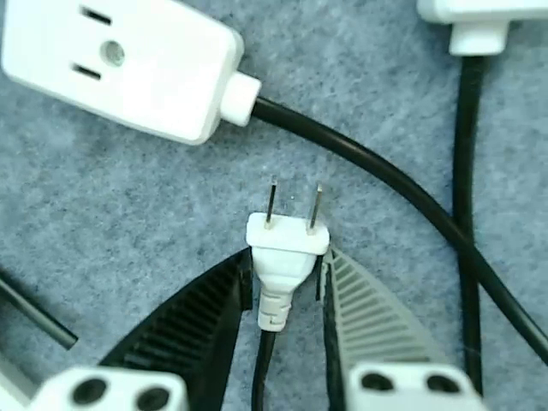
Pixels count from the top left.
larger camera distance the white outlet socket located at <120, 56> or the white two-prong plug located at <288, 240>: The white two-prong plug
camera range to point <459, 74>: 10.1 centimeters
estimated depth of point <531, 98>: 10.3 centimeters
point <508, 237> distance to camera: 11.9 centimeters
closer to viewer point <378, 89> vs point <32, 220>: Point <378, 89>
